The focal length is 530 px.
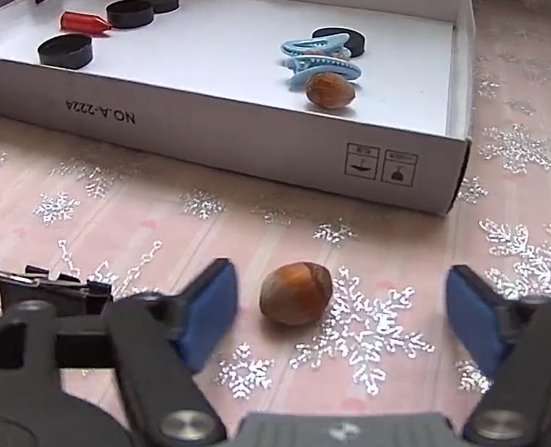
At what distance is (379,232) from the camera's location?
19.9cm

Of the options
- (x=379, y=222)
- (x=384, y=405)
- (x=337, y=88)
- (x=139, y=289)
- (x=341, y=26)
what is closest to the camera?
(x=384, y=405)

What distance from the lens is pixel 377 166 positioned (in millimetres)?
196

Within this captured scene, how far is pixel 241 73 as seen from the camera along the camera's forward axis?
11.36 inches

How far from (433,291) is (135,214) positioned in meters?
0.113

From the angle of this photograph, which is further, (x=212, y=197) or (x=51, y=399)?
(x=212, y=197)

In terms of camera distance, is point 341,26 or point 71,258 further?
point 341,26

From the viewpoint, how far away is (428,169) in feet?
0.627

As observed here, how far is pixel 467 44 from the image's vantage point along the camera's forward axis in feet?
0.884

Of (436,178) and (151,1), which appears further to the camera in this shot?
(151,1)

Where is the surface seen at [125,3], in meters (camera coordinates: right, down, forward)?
(-0.109, -0.150, 0.345)

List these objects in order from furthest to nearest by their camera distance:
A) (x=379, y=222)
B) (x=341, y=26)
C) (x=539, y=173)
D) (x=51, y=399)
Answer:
1. (x=341, y=26)
2. (x=539, y=173)
3. (x=379, y=222)
4. (x=51, y=399)

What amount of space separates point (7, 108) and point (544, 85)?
0.309 m

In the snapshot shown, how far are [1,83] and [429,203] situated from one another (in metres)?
0.206

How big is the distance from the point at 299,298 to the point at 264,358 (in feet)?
0.070

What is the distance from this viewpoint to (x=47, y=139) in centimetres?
23.6

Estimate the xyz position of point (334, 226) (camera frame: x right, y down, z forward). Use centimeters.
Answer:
(2.2, 0.1, 20.1)

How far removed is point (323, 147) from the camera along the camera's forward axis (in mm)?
198

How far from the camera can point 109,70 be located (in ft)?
0.943

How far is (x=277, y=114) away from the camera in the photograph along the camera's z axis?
195mm

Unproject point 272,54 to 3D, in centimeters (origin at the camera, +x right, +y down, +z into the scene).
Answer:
(-0.3, -10.0, 30.7)

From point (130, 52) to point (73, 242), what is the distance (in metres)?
0.160

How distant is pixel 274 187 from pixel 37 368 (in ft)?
0.496
